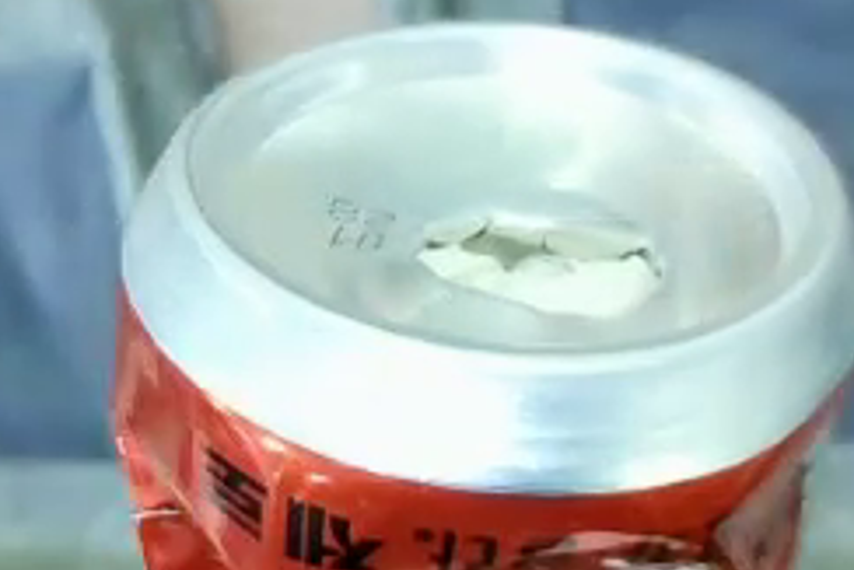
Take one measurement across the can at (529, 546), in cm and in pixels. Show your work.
True span ≈ 6.1 cm
Edges: (141, 537), (792, 553)
Span in pixels = √((792 − 141)² + (553 − 537)²) = 651 px
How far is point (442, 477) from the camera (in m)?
0.097
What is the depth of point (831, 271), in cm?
10.4
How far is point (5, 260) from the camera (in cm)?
45.7
